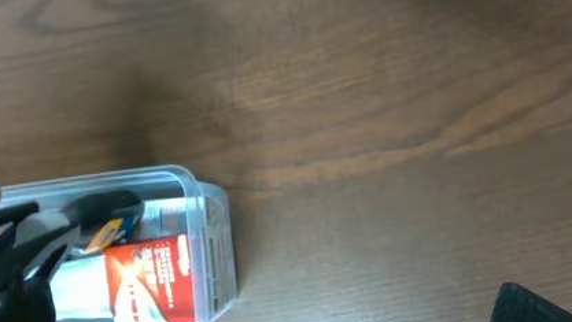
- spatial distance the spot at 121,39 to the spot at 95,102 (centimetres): 7.0
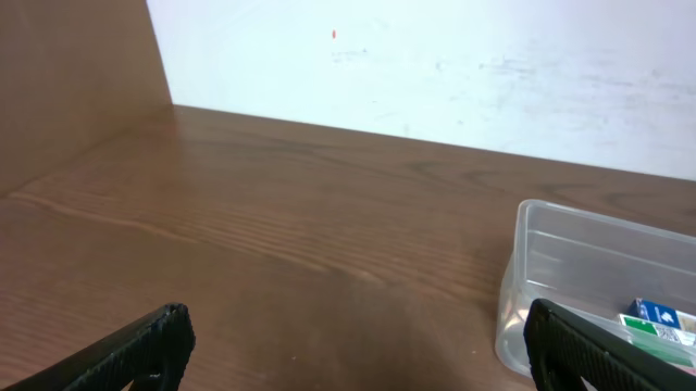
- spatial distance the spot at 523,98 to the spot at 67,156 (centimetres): 73.1
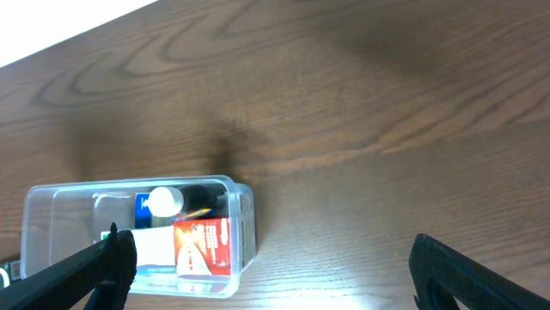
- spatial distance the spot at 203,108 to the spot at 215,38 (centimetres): 11.5
